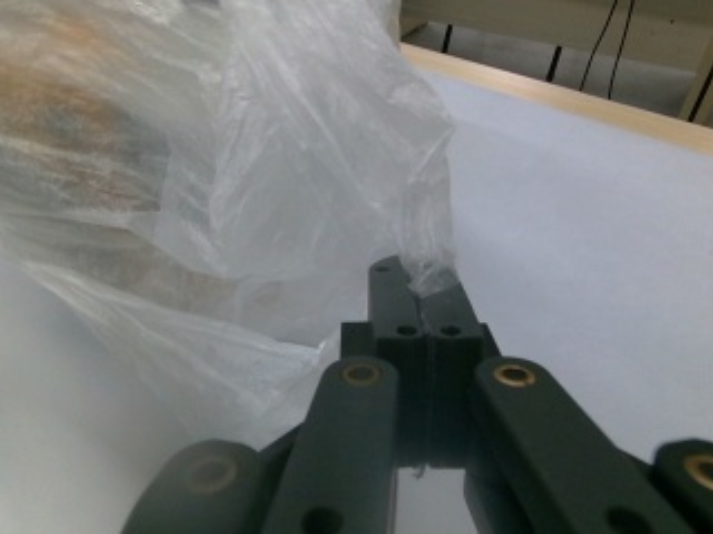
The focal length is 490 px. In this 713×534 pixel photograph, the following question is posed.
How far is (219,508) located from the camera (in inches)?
1.97

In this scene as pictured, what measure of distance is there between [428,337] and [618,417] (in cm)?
14.8

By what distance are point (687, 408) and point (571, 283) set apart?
0.237 ft

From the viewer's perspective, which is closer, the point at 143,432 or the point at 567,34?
the point at 143,432

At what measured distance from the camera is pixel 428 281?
0.359ft

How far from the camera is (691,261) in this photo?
0.238m

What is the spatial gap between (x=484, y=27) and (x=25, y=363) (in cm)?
153.5

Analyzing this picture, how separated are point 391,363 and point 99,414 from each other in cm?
18.5

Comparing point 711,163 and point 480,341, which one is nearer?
point 480,341

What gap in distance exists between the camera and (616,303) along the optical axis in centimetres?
22.6

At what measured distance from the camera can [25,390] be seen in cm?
22.8

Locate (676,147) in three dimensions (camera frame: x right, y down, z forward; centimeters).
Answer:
(20.2, -7.5, 30.0)

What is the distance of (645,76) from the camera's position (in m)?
1.402

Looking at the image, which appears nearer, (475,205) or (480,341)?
(480,341)

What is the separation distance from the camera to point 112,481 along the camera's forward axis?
0.194 metres

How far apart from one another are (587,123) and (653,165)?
5.8 centimetres

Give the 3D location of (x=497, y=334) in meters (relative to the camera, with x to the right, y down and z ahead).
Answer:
(0.065, 0.031, 0.222)

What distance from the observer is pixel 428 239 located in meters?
0.130

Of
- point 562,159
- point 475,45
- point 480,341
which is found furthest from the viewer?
point 475,45

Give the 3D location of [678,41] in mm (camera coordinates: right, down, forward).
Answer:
(803, -565, 1184)

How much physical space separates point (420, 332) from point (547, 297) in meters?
0.170

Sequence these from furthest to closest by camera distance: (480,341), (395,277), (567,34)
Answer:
1. (567,34)
2. (395,277)
3. (480,341)

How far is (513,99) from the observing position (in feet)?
1.183
